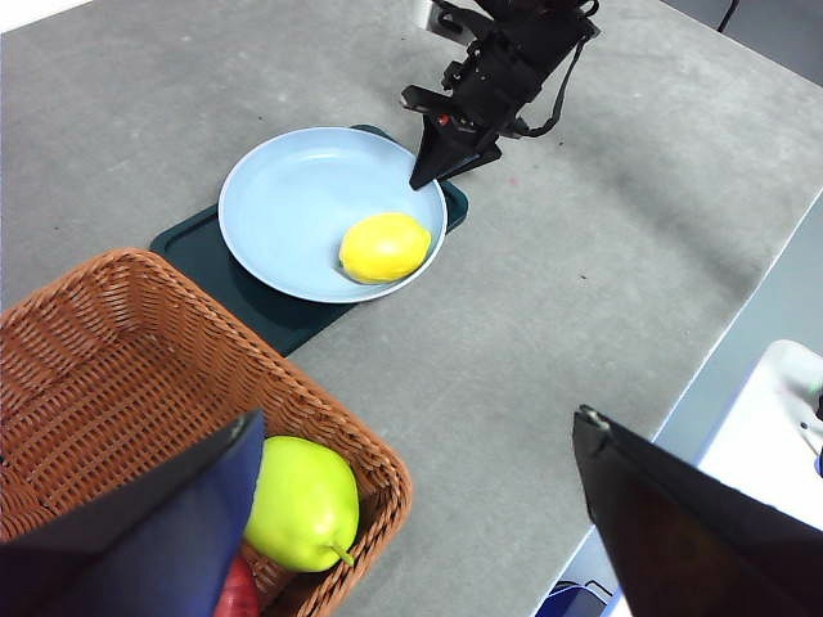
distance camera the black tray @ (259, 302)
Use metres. ~0.50 metres
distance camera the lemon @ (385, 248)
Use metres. ~0.49 metres
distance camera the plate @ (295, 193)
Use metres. ~0.57 metres
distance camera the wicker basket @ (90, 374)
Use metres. ~0.44 metres
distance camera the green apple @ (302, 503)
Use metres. ~0.33 metres
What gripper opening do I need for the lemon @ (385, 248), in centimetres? ~8 centimetres
